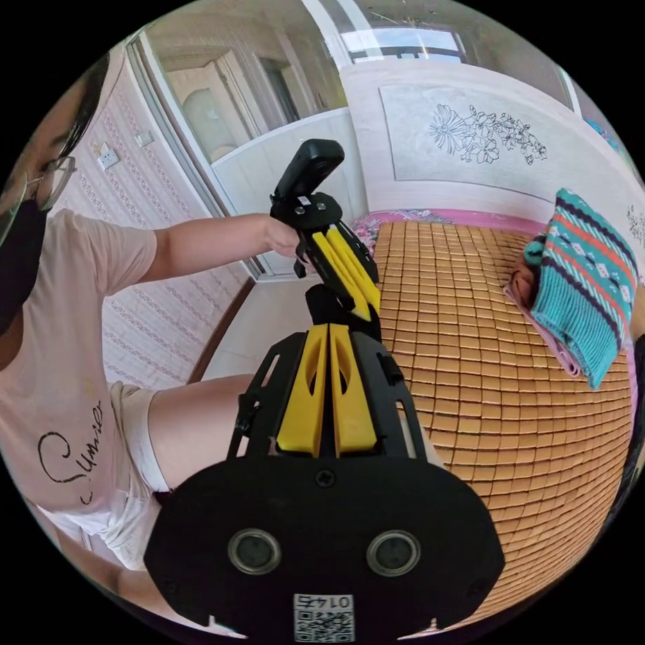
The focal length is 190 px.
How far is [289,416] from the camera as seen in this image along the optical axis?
65 millimetres

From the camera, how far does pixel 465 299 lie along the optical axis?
0.931 ft

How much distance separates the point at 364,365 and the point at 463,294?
31.9 cm

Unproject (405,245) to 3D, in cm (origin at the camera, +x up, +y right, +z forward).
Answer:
(17.9, 19.0, 40.2)

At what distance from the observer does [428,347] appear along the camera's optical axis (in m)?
0.260

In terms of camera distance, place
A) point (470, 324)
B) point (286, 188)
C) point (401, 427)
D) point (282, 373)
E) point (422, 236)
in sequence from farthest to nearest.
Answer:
1. point (422, 236)
2. point (470, 324)
3. point (286, 188)
4. point (282, 373)
5. point (401, 427)

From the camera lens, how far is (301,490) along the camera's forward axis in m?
0.039

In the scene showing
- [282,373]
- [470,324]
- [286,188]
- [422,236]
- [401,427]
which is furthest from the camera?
[422,236]

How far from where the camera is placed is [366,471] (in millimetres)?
43

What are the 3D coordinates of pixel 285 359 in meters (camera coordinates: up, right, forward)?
(-0.017, -0.018, 0.089)

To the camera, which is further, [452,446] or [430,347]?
[430,347]

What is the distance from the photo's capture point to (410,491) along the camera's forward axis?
0.121 feet

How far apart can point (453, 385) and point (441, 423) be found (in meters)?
0.055

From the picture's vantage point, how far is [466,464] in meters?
0.157

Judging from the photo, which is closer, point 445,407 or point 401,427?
point 401,427

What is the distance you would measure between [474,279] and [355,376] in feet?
1.211

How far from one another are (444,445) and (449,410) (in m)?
0.046

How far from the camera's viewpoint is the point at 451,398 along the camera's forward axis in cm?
21.1

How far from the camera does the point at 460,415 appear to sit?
0.639 ft

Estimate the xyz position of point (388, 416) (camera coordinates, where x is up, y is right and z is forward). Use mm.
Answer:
(-34, 24, 63)

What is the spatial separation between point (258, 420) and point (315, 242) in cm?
14.8

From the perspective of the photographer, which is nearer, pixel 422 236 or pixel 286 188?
pixel 286 188

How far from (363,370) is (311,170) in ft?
0.541
